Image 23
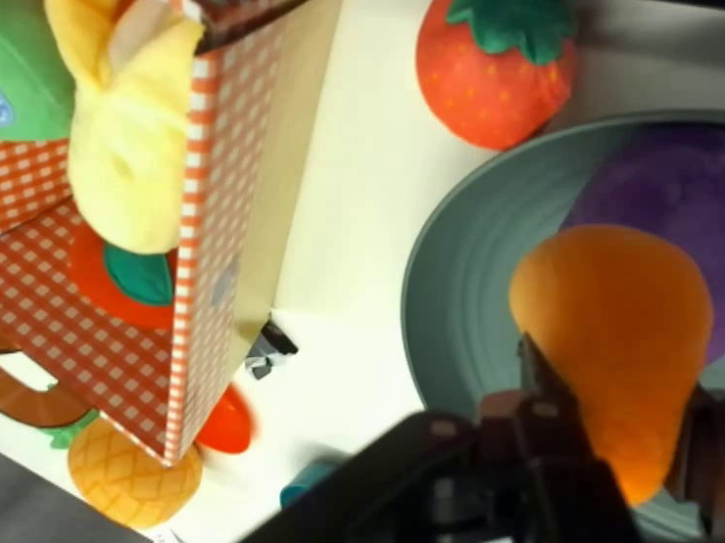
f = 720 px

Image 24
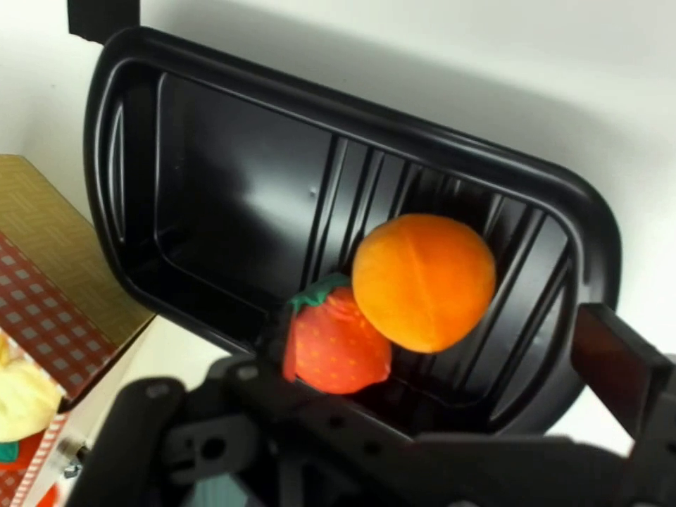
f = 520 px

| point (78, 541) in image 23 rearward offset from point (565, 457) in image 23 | 151.5 cm. |
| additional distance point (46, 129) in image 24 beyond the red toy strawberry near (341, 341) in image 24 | 9.7 cm. |
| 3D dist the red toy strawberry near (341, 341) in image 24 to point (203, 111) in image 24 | 13.2 cm. |
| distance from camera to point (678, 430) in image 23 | 12.4 cm. |
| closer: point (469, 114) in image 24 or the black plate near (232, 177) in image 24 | Point (469, 114) in image 24. |
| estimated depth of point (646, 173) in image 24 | 18.1 cm. |
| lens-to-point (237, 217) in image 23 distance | 27.2 cm. |
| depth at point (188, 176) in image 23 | 21.7 cm. |
